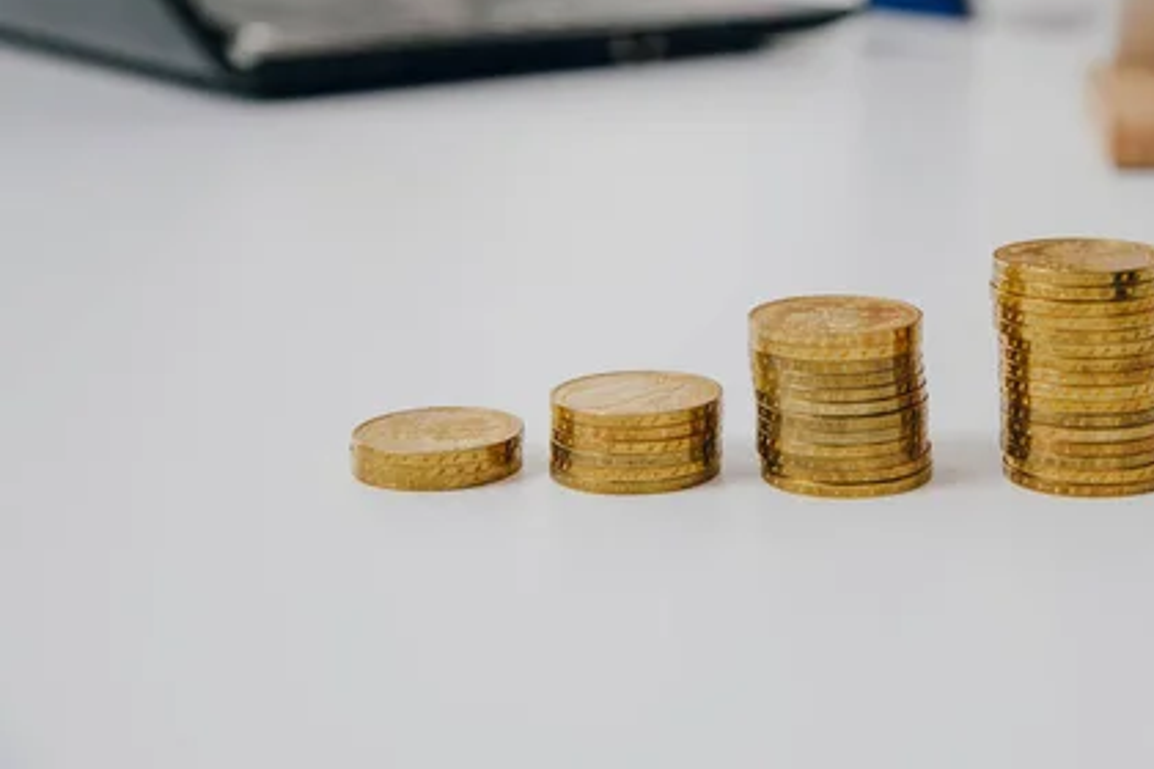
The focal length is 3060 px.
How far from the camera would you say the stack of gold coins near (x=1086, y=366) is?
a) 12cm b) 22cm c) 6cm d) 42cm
d
